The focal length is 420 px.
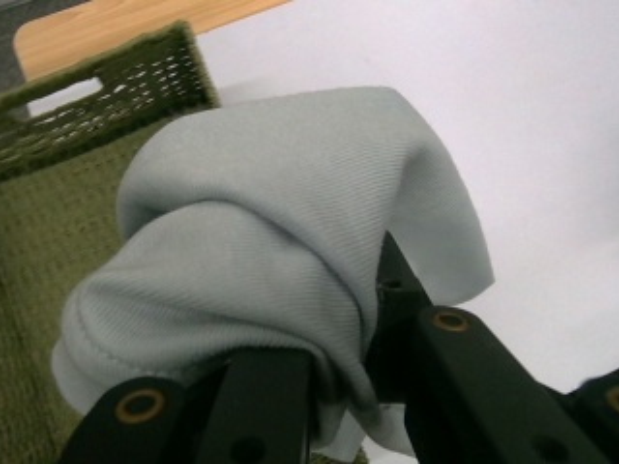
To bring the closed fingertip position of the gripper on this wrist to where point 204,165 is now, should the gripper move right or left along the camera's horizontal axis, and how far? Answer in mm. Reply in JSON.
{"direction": "left", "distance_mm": 25}

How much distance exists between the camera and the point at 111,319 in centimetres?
7.0

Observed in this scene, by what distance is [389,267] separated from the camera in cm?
9.4

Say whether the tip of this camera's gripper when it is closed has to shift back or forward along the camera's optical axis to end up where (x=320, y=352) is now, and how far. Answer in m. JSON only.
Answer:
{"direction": "back", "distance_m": 0.041}

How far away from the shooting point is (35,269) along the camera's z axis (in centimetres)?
39.6

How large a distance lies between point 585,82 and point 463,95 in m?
0.14

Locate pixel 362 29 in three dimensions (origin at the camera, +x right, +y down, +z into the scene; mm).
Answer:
(58, -224, 466)

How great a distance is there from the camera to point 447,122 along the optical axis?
1.506 ft

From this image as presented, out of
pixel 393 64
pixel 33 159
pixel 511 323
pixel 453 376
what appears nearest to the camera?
pixel 453 376

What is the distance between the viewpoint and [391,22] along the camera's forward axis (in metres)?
0.47

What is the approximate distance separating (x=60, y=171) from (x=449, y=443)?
1.480 ft

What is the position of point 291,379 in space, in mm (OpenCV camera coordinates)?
(-3, 22, 62)

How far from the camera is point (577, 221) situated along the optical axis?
0.46m

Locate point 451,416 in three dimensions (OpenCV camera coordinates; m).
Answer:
(0.020, 0.026, 0.059)

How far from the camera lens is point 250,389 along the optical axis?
6.0 centimetres

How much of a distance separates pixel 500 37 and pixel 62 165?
1.612 feet

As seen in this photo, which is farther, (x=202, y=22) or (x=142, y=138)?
(x=202, y=22)

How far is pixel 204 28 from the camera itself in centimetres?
45.7

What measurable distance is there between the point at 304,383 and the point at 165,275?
2.8cm

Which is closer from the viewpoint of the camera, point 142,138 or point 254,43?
point 142,138

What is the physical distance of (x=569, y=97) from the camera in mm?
475

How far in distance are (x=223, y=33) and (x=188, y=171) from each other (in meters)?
0.43

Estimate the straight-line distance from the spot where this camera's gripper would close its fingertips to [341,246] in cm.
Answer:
4.0

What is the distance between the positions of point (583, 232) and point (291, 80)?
35.1 centimetres

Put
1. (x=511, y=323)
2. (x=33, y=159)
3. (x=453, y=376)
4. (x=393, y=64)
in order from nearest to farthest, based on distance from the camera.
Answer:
(x=453, y=376) → (x=33, y=159) → (x=511, y=323) → (x=393, y=64)

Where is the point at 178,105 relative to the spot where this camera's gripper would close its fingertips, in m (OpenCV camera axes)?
(-0.138, -0.136, 0.306)
